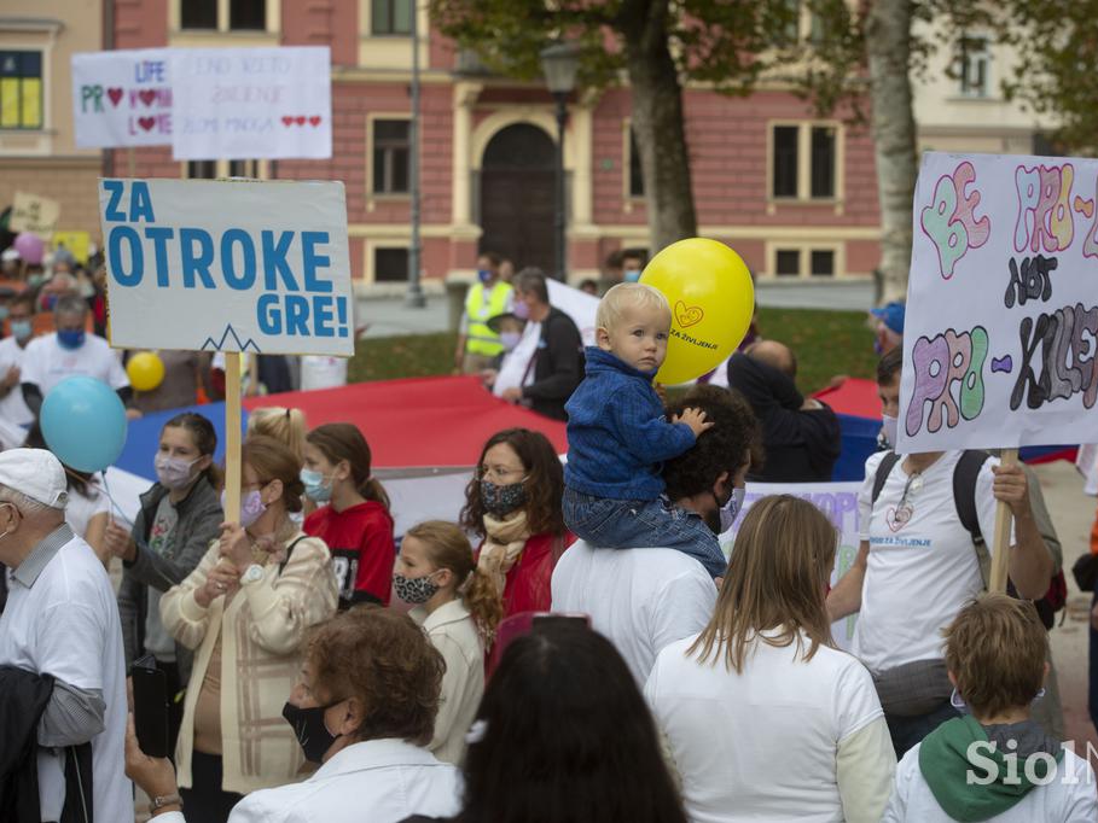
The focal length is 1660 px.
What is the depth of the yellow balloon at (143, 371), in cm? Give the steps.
Edges: (145, 351), (145, 392)
Physical size ≈ 27.7 cm
Size in pixels = 392 − 351 = 41 px
Depth = focal length × physical size ÷ size in pixels = 1660 × 27.7 ÷ 41 = 1121.5 cm
